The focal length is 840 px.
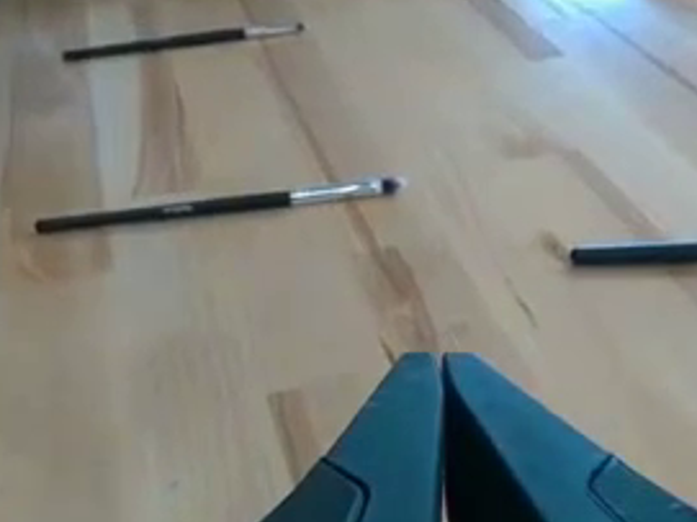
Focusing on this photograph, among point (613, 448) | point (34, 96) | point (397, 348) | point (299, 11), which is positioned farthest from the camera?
point (299, 11)

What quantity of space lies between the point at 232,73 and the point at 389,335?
8.75 inches

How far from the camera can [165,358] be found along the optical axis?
0.953ft

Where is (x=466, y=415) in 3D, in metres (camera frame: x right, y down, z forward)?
(0.012, 0.016, 0.087)

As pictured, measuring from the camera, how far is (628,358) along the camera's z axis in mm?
289

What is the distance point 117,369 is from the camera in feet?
0.939

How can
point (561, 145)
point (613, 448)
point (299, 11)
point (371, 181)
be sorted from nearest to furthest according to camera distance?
point (613, 448)
point (371, 181)
point (561, 145)
point (299, 11)

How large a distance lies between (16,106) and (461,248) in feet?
0.807

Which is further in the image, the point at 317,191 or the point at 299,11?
the point at 299,11

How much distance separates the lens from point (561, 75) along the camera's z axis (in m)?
0.462

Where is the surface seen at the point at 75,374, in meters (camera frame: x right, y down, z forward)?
(-0.092, 0.038, 0.285)

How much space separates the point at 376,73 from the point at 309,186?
0.119 m

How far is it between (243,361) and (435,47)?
0.890 feet

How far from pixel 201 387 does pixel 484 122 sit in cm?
21.4

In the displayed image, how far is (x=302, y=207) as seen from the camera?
36.3 cm

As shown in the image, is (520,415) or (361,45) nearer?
(520,415)

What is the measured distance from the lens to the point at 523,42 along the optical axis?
1.630ft

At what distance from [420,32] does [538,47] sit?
0.235 ft

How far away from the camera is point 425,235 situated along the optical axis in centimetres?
34.5

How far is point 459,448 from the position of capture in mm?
89

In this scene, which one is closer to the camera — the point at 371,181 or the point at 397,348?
the point at 397,348

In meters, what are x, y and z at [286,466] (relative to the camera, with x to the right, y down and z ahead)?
(-0.018, 0.062, 0.254)

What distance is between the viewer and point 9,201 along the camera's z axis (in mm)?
364
